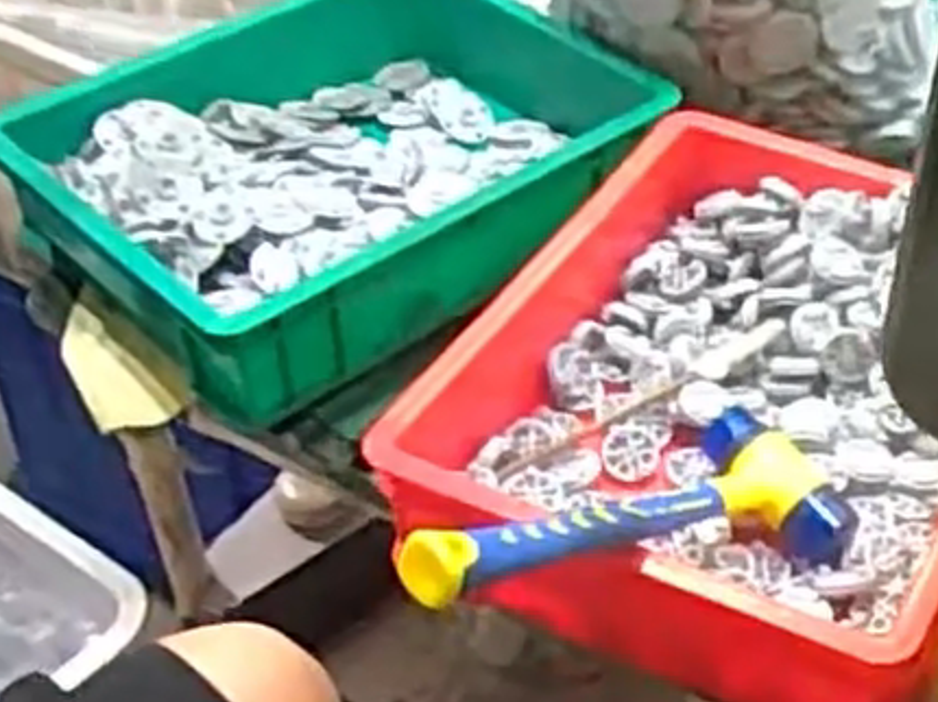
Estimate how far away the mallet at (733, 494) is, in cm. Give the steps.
Edge pixels: (394, 552), (847, 502)
True size ≈ 19.7 cm
Apparent size = √((847 - 394)² + (552 - 502)²) = 456 px
Focal length ≈ 1470 px
Depth = focal length × true size / apparent size = 1470 × 19.7 / 456 = 63.5 cm
